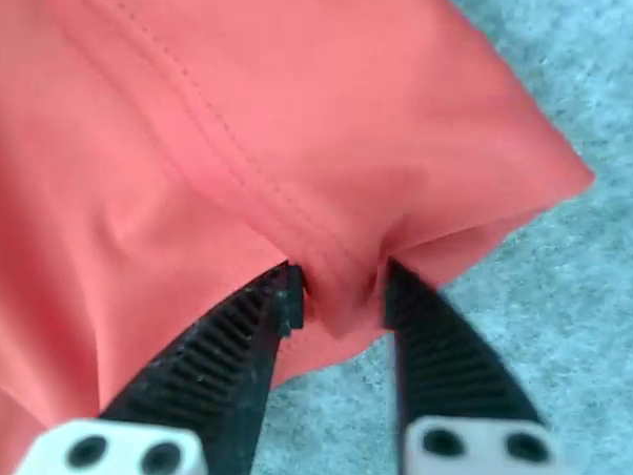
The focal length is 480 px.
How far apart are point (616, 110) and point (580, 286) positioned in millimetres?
53

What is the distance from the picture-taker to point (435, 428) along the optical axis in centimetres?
7.7

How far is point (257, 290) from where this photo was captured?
0.119m

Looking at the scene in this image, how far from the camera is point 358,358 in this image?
16.6 cm

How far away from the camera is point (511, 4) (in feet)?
0.344

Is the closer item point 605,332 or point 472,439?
point 472,439

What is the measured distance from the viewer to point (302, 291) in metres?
0.130

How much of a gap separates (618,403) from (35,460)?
177mm

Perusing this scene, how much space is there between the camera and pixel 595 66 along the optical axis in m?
0.110

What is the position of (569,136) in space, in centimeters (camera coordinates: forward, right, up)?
(12.0, 6.3, 2.5)

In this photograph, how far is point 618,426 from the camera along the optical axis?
173mm

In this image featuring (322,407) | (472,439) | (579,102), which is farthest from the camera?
(322,407)

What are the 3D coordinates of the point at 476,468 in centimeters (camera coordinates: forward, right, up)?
(7.1, 2.3, -3.4)

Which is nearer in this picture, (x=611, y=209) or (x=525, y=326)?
(x=611, y=209)

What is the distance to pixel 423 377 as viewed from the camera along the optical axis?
9.1 cm

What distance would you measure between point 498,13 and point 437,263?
0.216 ft

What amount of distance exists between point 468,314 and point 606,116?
69 millimetres

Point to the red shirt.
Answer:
(245, 138)
